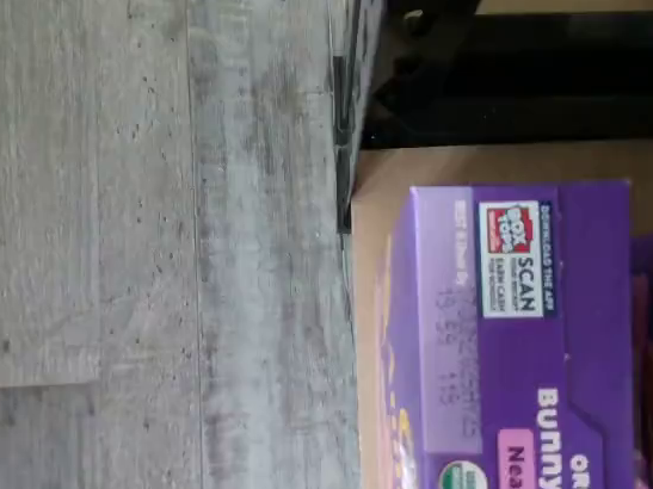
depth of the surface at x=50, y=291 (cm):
42.3
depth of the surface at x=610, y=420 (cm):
14.8
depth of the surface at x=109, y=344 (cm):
41.9
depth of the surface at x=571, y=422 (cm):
14.7
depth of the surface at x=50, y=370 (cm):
41.6
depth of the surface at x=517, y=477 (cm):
14.6
